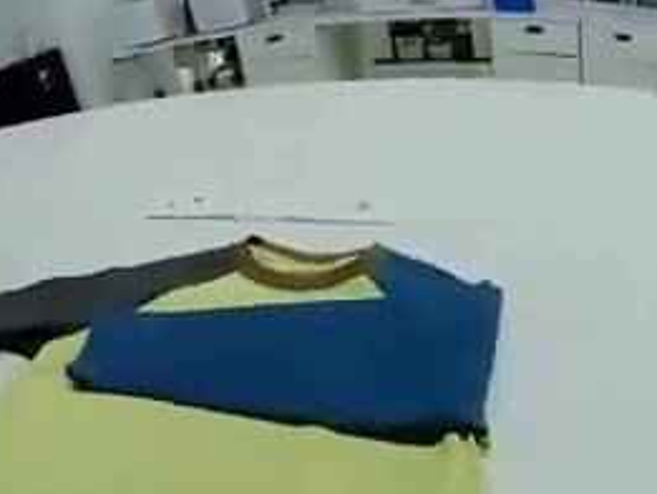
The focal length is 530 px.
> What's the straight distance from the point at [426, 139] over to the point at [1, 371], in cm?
Measured point to point, the point at [426, 139] and the point at [1, 371] are 58.9 centimeters apart.
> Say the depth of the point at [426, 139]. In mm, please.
Measured from the camera, the point at [426, 139] is 716 millimeters away.
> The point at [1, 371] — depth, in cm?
Relative to the camera, the point at [1, 371] sits at a depth of 37.2 centimeters.
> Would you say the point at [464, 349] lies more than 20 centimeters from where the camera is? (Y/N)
Y
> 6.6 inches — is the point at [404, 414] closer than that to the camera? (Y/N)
N
